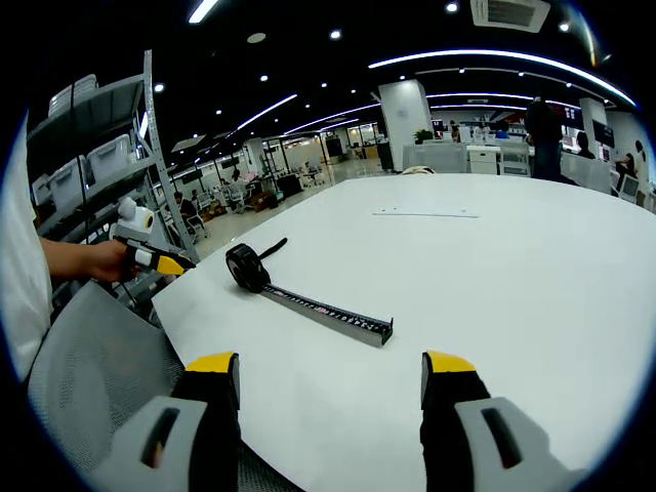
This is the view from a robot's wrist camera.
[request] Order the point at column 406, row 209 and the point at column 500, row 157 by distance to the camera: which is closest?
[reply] the point at column 406, row 209
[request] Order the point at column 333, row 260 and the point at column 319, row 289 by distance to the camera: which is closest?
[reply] the point at column 319, row 289
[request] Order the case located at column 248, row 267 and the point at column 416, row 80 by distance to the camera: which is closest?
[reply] the case located at column 248, row 267
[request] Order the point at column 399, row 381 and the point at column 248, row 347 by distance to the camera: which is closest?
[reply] the point at column 399, row 381
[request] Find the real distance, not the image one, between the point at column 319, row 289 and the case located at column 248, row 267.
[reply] 5.3in
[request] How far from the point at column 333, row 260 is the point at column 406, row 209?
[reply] 11.5in
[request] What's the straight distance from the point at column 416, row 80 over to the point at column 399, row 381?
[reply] 230.6in
